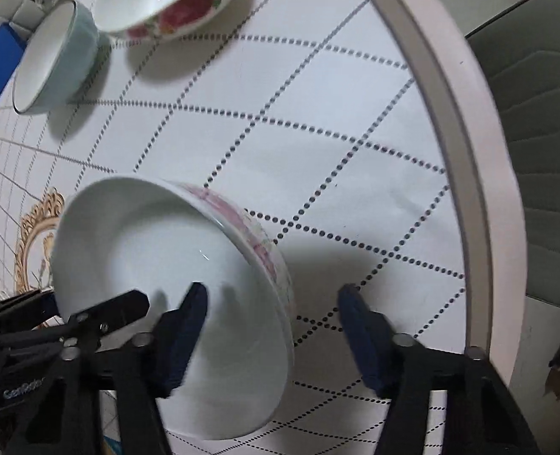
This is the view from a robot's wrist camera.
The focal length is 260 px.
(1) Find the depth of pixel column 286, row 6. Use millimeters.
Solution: 135 mm.
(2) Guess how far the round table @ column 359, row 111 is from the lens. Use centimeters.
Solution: 14.0 cm.
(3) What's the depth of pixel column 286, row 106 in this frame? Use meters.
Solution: 0.148 m.
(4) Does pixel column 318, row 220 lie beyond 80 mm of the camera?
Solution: Yes.
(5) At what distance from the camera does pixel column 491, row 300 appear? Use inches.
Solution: 5.3 in.
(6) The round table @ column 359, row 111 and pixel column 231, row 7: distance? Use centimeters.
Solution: 12.6 cm.
